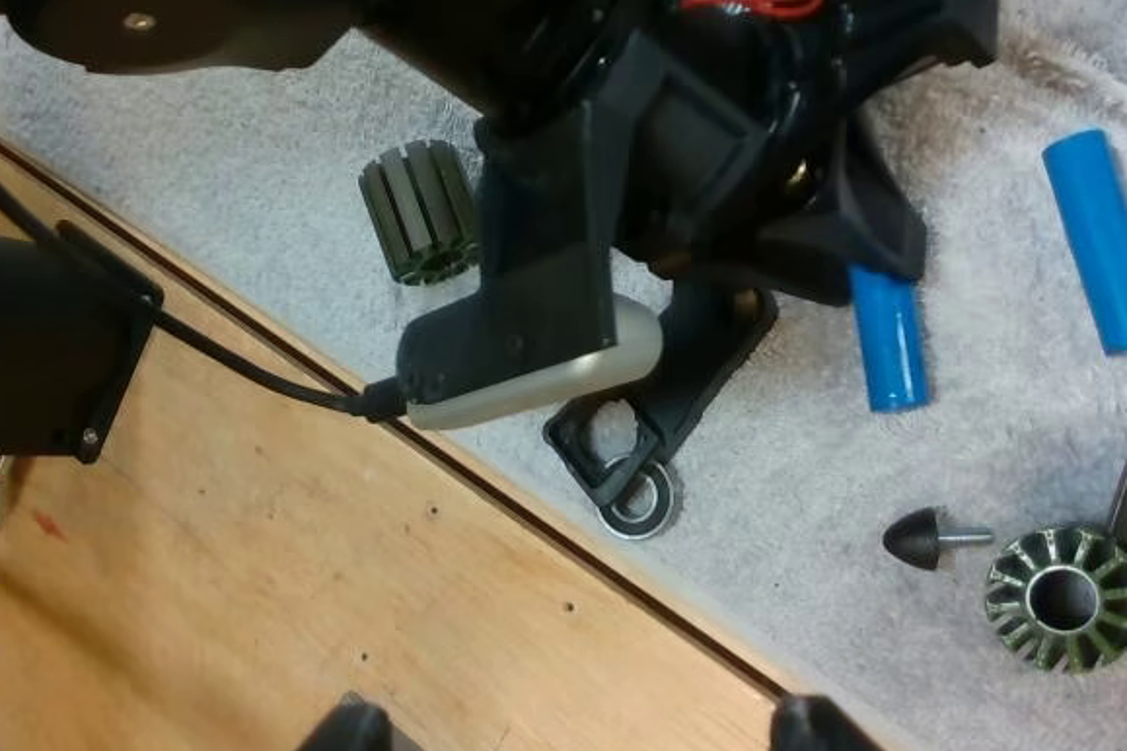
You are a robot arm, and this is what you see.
- Q: distance between the small black cone at pixel (923,537) and the blue cylinder at pixel (892,341)? Answer in a sentence.
- Between the small black cone and the blue cylinder, the distance is 6.2 cm.
- The length of the blue cylinder is what? Answer in a sentence.
- Taking its longest dimension, the blue cylinder measures about 4.3 cm.
- Would you say the blue cylinder or the dark ribbed roller is farther from the camera? Answer in a sentence.
- Between the blue cylinder and the dark ribbed roller, the more distant from the lens is the dark ribbed roller.
